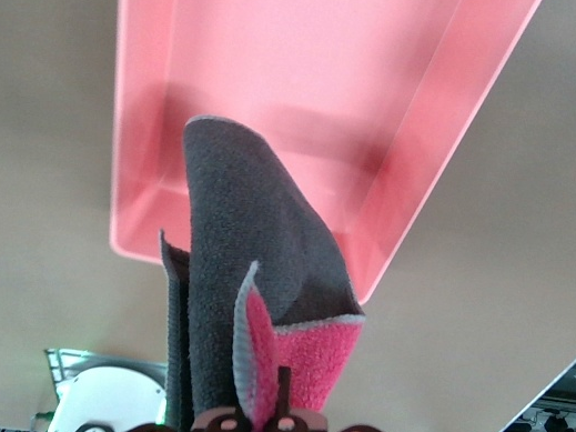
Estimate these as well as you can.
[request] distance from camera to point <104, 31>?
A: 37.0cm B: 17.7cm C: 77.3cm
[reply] A
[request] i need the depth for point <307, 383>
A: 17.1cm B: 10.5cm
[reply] A
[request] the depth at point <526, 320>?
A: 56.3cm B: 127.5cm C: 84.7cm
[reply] A
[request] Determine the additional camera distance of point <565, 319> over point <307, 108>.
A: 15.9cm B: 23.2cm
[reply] A
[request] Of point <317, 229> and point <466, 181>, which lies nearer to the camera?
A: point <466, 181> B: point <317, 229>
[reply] B
